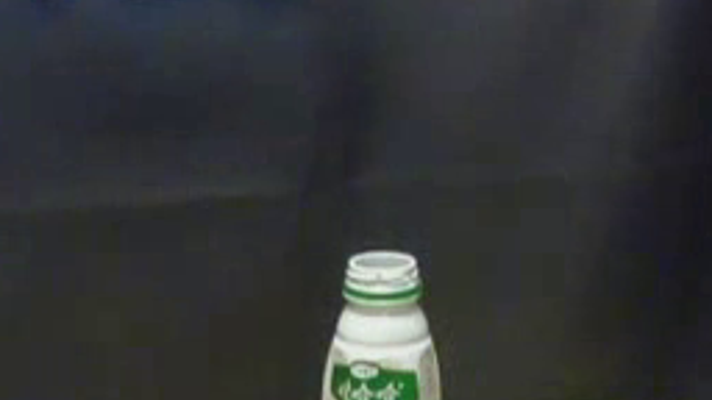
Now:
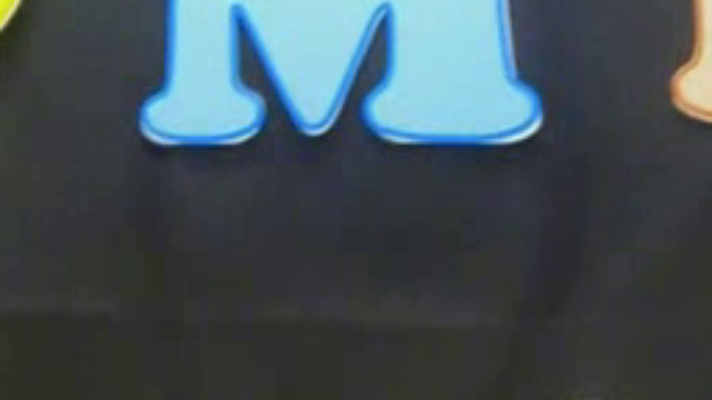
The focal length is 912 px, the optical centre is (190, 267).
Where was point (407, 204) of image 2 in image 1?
[163, 61]
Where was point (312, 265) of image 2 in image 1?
[54, 146]
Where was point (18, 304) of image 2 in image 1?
out of view
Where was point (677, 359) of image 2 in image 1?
[506, 222]
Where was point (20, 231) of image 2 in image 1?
out of view
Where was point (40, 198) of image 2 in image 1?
out of view
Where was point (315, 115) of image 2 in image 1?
out of view
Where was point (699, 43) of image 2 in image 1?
out of view
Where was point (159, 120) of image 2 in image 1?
out of view
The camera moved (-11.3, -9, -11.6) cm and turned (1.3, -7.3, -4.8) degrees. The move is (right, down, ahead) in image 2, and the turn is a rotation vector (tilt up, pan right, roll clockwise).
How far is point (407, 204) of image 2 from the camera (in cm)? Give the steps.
In image 1: (163, 61)
Lens distortion: too large to triangulate
Estimated depth: about 76.0 cm
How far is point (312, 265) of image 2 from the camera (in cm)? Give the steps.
In image 1: (54, 146)
Lens distortion: too large to triangulate
Estimated depth: about 78.9 cm
